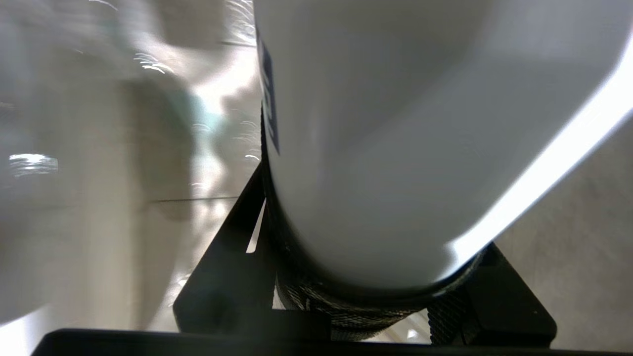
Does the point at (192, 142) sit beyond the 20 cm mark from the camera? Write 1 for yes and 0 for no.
1
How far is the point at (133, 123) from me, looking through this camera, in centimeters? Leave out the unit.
45.4
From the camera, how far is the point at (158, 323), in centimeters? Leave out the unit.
48.1
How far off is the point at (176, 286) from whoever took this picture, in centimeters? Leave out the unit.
48.5
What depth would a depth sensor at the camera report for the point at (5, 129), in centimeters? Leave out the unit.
40.7
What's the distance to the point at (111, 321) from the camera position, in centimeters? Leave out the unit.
45.6
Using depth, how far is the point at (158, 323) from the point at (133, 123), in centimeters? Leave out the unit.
30.3
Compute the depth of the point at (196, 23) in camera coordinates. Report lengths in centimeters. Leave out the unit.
46.8
